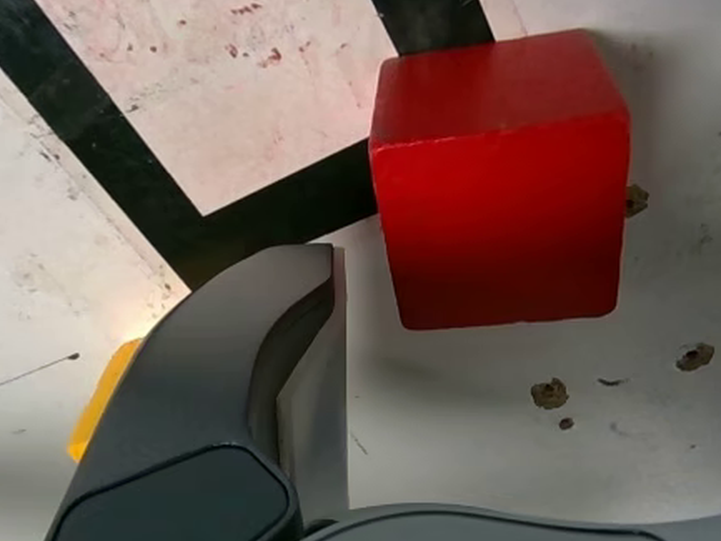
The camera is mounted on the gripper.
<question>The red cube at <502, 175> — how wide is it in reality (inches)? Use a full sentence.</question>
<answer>The span of the red cube at <502, 175> from edge to edge is 1.5 inches.</answer>
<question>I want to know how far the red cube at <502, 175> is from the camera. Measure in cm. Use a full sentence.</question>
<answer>The red cube at <502, 175> lies at roughly 10.3 centimetres from the camera.</answer>
